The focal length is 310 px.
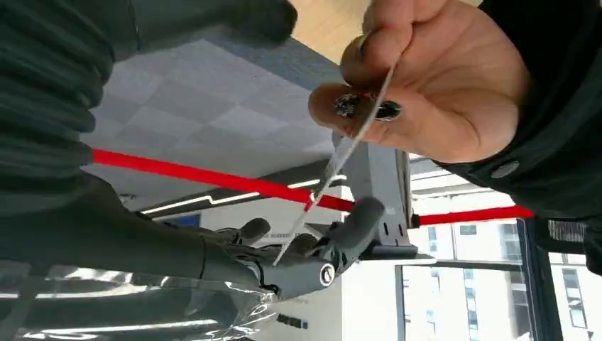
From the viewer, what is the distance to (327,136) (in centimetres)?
275.3

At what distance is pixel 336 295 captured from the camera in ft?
9.869

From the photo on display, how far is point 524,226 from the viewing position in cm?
261.0

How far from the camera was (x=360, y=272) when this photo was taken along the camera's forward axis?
126.71 inches

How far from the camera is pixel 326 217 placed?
130.18 inches

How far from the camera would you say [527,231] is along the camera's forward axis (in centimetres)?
259.5

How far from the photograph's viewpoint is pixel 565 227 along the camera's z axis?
75.6cm
